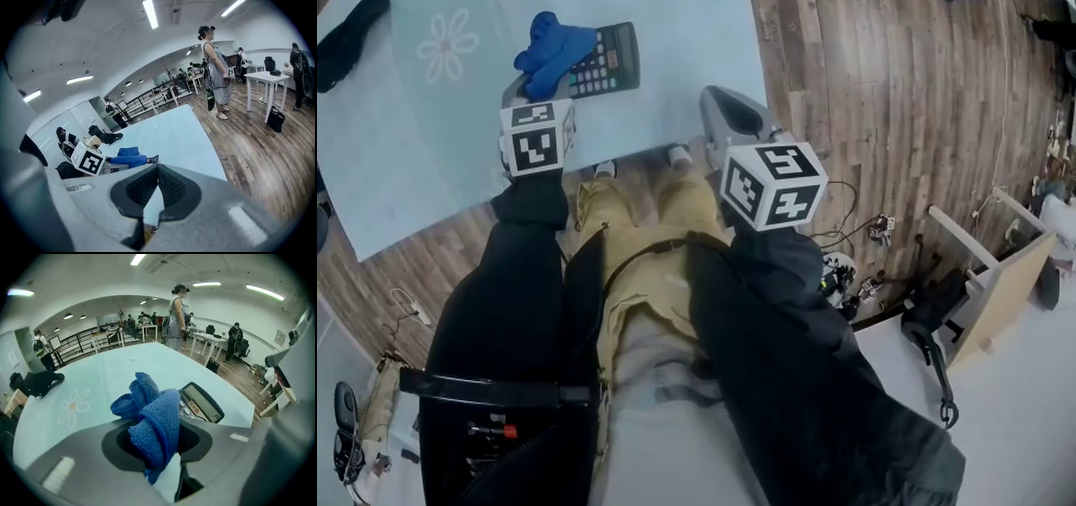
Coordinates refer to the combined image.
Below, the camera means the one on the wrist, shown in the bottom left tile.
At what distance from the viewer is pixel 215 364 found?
1.47 metres

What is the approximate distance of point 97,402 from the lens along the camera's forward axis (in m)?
0.18

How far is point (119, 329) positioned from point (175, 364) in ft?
7.73

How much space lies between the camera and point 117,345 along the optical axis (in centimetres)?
283.5

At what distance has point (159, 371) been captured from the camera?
0.30 m

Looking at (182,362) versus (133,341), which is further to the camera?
(133,341)

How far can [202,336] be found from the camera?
1343 millimetres

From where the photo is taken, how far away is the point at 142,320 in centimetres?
297.0

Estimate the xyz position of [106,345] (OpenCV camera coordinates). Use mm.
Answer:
(-2207, -1460, 2705)

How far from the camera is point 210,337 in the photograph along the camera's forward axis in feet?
4.08

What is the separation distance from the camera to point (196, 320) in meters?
3.62

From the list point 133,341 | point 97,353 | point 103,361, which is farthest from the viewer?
point 133,341

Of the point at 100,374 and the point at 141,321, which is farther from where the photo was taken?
the point at 141,321

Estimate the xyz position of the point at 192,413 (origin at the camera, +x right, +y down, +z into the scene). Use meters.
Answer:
(0.082, 0.079, 0.152)

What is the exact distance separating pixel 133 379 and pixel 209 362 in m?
1.88

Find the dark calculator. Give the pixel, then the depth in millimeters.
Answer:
[201,402], 157 millimeters

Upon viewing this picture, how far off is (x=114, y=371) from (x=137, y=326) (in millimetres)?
3703

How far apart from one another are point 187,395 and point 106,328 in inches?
105.10

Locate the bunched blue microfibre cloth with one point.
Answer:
(154, 423)
